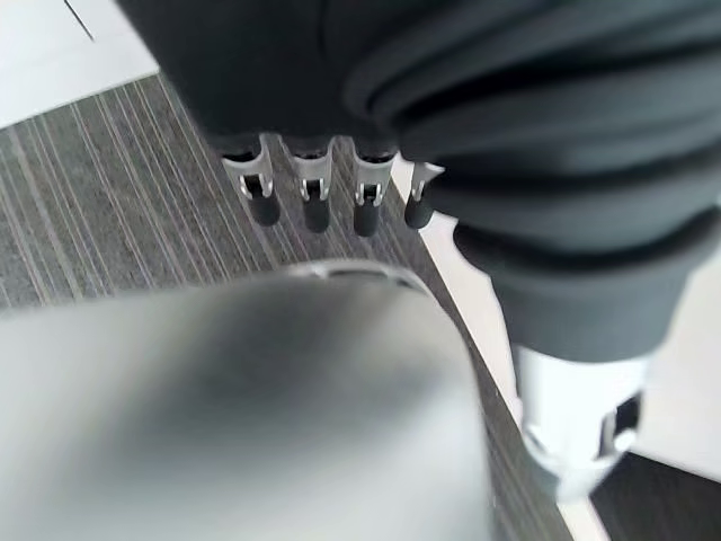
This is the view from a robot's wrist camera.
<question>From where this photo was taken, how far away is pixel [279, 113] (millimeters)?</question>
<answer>82 millimeters</answer>
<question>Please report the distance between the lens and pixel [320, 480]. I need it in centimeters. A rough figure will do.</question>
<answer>11 centimeters</answer>
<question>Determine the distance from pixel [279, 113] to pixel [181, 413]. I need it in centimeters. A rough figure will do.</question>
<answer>10 centimeters</answer>
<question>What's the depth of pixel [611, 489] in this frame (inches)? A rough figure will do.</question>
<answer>17 inches</answer>
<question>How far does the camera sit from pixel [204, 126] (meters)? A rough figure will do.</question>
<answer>0.09 meters</answer>
